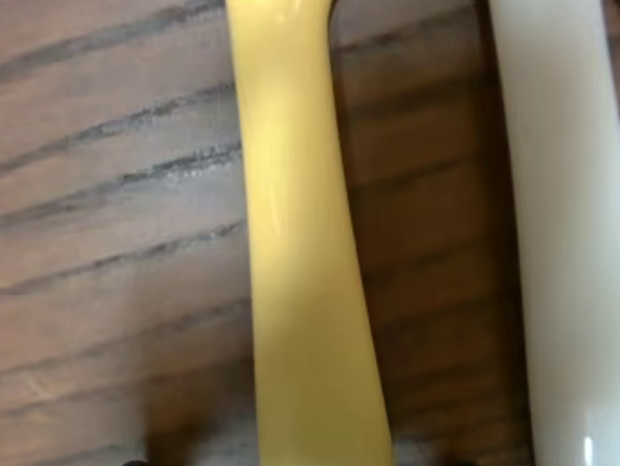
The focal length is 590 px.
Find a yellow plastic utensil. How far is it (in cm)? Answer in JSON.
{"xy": [324, 435], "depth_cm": 8.0}
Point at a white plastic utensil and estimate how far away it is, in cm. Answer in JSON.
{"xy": [611, 428], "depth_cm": 8.8}
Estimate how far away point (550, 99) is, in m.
0.078
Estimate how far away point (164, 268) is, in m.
0.090
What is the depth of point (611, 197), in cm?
8.0
